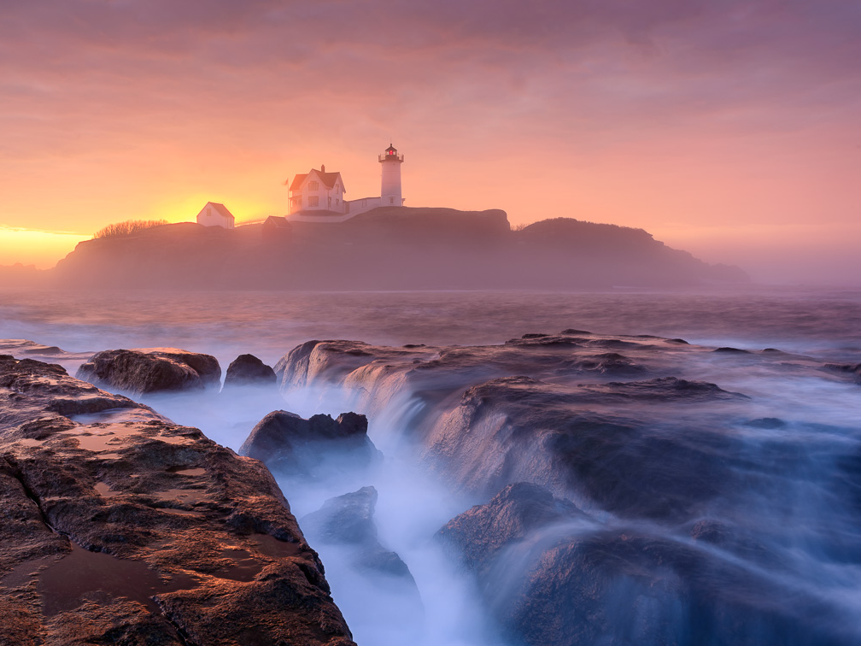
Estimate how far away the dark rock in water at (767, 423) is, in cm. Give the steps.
Edge pixels: (744, 423), (786, 423)
Physical size ≈ 39.0 cm
Apparent size = 786 − 744 = 42 px
Focal length ≈ 540 px
Depth = focal length × physical size / apparent size = 540 × 39.0 / 42 = 501.4 cm
